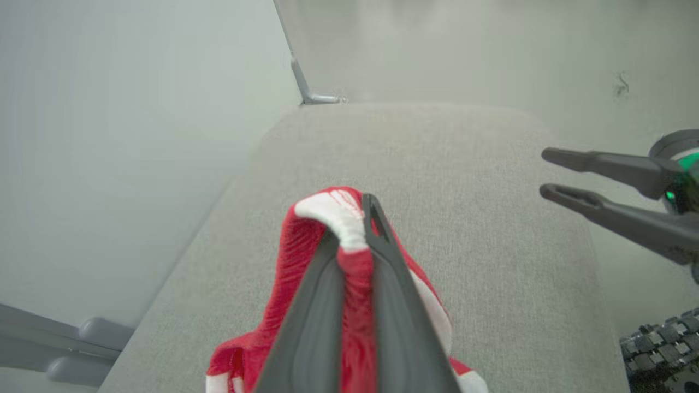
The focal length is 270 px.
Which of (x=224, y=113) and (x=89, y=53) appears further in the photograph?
(x=224, y=113)

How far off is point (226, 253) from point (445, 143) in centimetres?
35.1

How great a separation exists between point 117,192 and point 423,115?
0.584 meters

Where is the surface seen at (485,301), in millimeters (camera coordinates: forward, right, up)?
(259, 133, -112)

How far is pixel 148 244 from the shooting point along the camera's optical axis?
556mm

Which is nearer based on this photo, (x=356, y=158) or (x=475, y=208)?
(x=475, y=208)

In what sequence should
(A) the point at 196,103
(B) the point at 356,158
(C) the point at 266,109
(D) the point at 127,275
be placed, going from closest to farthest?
(B) the point at 356,158 → (D) the point at 127,275 → (A) the point at 196,103 → (C) the point at 266,109

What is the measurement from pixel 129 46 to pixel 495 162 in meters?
0.663

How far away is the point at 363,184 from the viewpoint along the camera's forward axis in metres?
0.377

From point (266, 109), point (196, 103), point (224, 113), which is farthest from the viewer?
point (266, 109)

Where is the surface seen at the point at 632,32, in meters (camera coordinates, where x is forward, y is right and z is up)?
(1.247, 1.409, 0.776)

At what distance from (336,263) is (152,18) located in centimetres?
68.0

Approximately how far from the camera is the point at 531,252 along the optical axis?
0.947 ft

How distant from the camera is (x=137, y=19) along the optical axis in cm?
48.3

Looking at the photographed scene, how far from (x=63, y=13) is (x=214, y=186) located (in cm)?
43.0

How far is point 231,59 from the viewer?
71.0 centimetres

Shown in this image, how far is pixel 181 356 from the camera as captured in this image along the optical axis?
10.48 inches

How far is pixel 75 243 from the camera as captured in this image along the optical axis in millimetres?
433

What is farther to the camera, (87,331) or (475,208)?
(87,331)

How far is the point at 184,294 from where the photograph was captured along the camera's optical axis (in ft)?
1.044

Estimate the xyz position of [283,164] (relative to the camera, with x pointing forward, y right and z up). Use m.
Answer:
(0.441, -0.109, 0.038)

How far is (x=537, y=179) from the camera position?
0.348m

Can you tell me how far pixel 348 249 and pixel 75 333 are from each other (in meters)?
0.653
